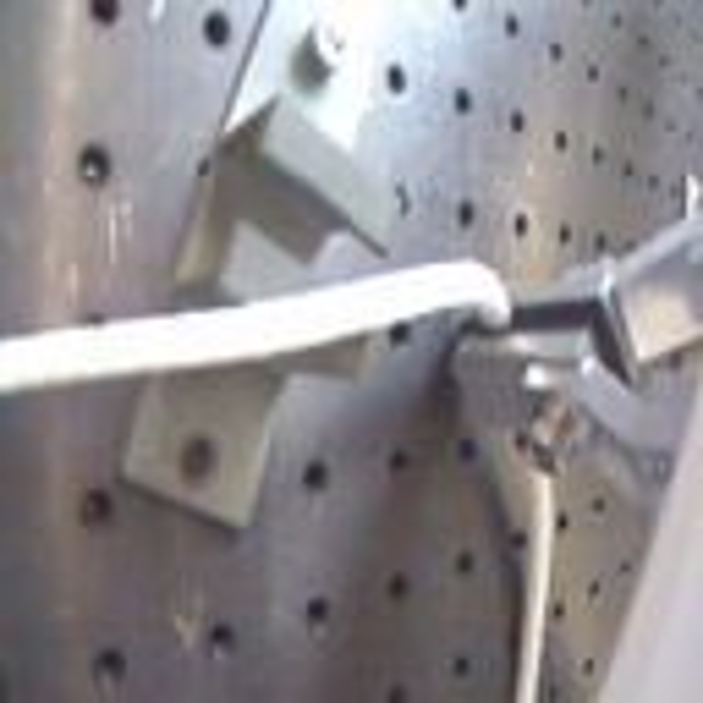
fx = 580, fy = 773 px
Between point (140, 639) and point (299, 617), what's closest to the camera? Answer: Point (140, 639)
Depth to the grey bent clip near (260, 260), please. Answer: Approximately 8.9 cm
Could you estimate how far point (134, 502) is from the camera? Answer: Approximately 10.3 cm
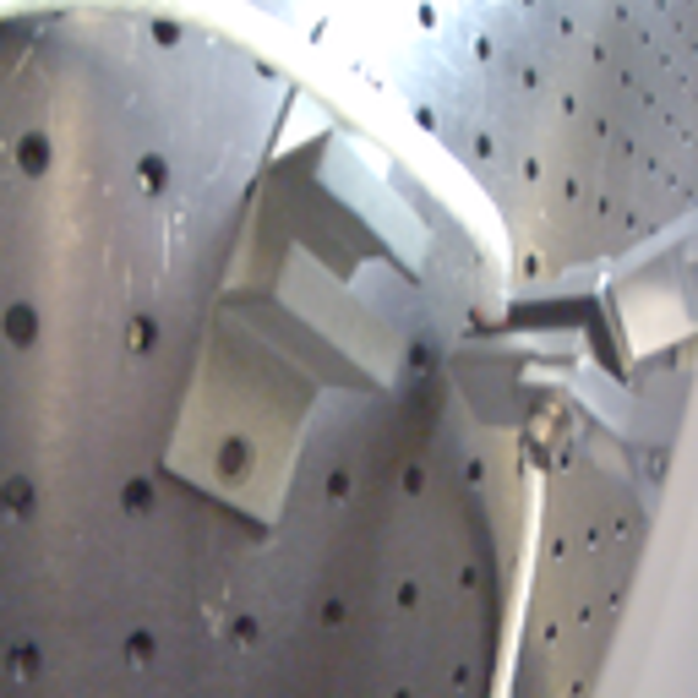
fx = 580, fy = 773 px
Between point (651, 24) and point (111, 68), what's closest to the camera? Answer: Point (111, 68)
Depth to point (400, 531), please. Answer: Approximately 14.8 cm
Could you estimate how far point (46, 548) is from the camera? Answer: Approximately 9.5 cm
